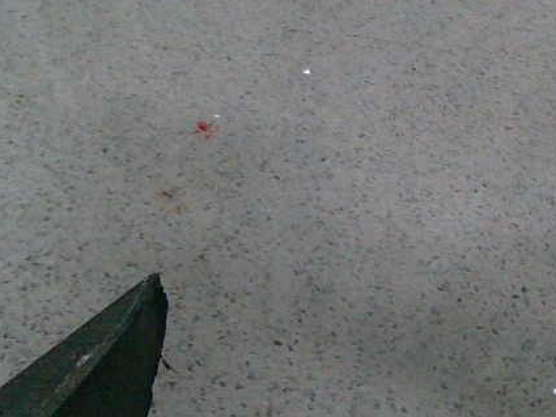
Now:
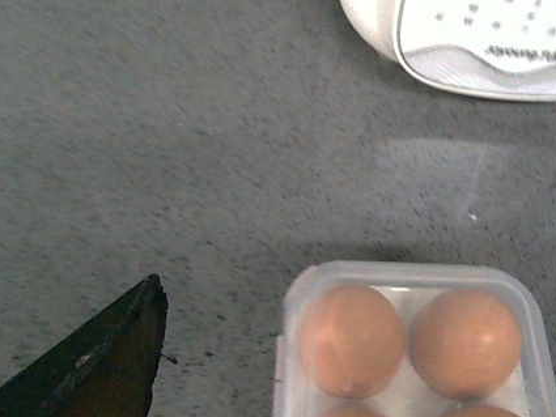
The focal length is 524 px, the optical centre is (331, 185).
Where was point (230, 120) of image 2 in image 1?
out of view
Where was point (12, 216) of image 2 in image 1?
[356, 260]
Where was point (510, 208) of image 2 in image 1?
out of view
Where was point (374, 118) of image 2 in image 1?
out of view
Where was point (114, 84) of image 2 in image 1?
[446, 125]
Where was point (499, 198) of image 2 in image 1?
out of view
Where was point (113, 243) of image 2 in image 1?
[469, 315]
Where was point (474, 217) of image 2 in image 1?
out of view
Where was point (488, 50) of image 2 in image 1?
out of view
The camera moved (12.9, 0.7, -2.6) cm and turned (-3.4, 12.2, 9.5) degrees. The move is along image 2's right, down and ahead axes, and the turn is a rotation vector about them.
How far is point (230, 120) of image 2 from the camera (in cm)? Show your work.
In image 1: out of view, so can't triangulate
Depth ~ 31.5 cm
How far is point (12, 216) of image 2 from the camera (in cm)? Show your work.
In image 1: (356, 260)
Lens distortion: small
Without the rotation = (356, 260) rotated by (3.4, -12.2, -9.5) degrees = (254, 233)
Disparity in x = 254 - 12 = 242 px
Pixels from centre = 254 - 331 = -77 px
Depth = (focal length * move right - pixels from centre * move ahead) / disparity = (524 * 12.9 - (-77) * (-2.6)) / 242 = (6759.6 - 200.2) / 242 = 6559.4 / 242 = 27.1 cm
